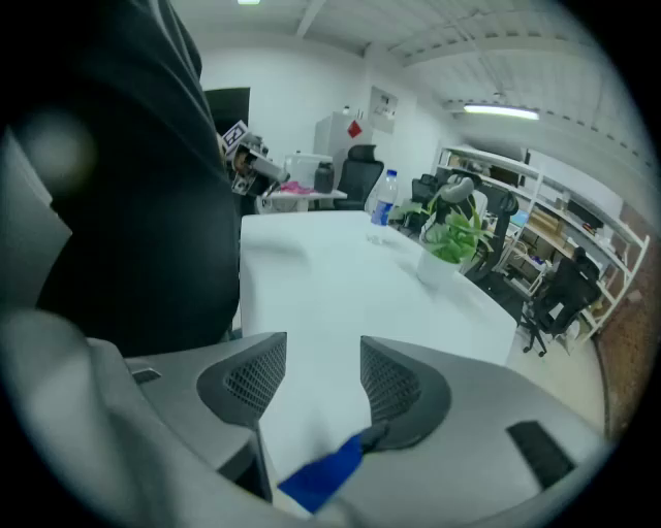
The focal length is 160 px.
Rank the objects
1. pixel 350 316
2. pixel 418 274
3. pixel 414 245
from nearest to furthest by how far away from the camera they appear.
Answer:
pixel 350 316, pixel 418 274, pixel 414 245

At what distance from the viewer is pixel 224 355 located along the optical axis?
0.209ft

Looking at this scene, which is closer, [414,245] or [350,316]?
[350,316]

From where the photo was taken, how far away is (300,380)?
0.550ft

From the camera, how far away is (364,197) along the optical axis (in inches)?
53.73

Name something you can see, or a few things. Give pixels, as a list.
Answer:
- water bottle (382, 218)
- cloth (322, 475)

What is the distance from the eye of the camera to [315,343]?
8.38 inches

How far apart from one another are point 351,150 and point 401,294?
1.592 metres

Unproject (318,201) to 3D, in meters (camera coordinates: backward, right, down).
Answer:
(-1.585, -0.094, -0.616)

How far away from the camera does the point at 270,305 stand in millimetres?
259

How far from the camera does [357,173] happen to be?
1414 millimetres

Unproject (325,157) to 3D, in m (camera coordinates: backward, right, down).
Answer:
(-1.027, -0.012, -0.756)

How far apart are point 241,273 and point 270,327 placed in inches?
6.05

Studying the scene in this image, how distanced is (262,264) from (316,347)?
0.228m

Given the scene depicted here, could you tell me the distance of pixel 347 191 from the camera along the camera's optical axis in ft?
4.976

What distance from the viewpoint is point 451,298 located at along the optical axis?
31.7 cm

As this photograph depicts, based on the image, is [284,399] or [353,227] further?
[353,227]

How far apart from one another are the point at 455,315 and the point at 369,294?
8.07 inches
